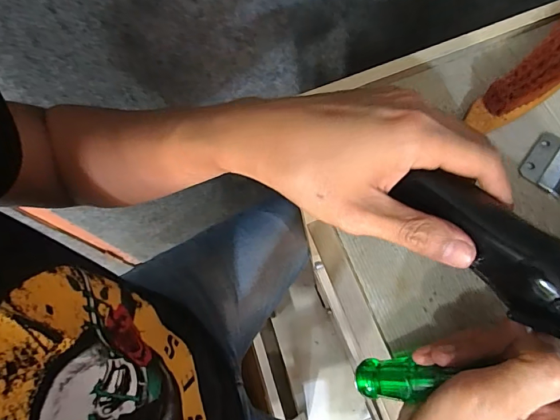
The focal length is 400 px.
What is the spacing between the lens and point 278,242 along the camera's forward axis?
68.3 cm

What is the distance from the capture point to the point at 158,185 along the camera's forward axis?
332mm

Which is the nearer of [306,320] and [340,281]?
[340,281]

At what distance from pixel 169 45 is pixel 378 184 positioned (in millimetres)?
421

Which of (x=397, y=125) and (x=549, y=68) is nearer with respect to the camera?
(x=397, y=125)

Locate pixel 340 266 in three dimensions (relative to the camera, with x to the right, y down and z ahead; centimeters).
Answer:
(8.9, 8.3, 57.2)

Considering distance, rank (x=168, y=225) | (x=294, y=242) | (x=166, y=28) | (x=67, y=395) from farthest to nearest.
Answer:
(x=168, y=225) > (x=294, y=242) > (x=166, y=28) > (x=67, y=395)

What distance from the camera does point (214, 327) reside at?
1.894 feet

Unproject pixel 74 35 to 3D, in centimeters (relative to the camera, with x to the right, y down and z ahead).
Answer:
(-22.4, -19.2, 48.6)

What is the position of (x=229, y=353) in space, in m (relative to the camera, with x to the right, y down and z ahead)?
(-0.069, 0.207, 0.580)

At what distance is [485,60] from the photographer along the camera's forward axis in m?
0.35

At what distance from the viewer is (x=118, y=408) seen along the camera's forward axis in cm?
30.6

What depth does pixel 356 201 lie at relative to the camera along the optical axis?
0.723ft

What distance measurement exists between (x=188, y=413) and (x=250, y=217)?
36.2 cm

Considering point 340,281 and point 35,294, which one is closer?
point 35,294

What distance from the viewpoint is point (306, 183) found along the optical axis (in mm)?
222

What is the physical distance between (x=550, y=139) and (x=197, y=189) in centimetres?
71.2

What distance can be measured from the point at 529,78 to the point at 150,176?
0.966ft

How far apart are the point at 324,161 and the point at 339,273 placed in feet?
1.24

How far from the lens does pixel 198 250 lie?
0.66 metres

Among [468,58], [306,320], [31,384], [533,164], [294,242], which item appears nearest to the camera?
[31,384]

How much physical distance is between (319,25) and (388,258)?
0.42 metres

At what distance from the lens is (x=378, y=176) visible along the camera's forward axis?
0.21m
